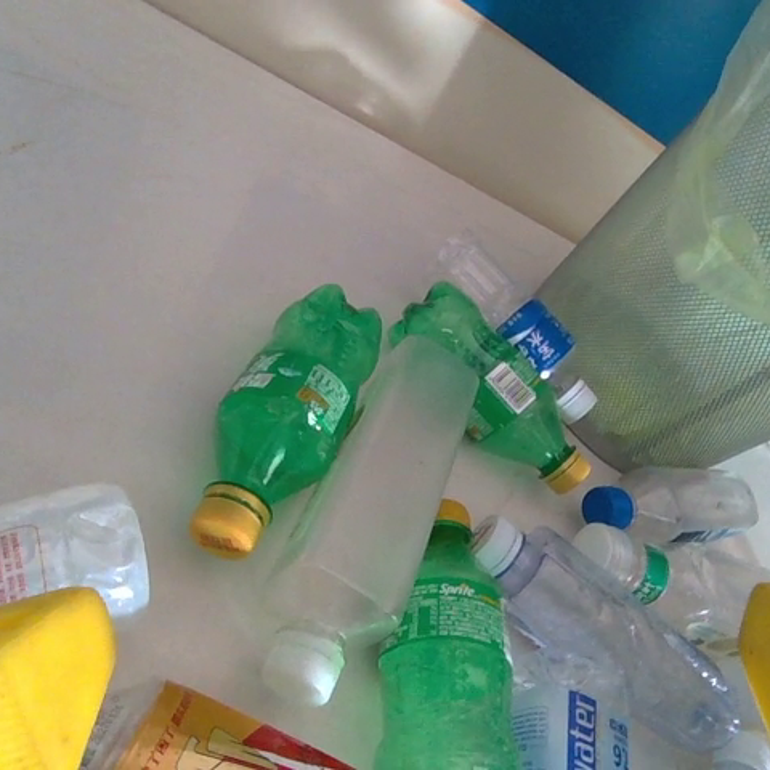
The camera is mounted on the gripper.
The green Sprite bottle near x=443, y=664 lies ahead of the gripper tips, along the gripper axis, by 12.1cm.
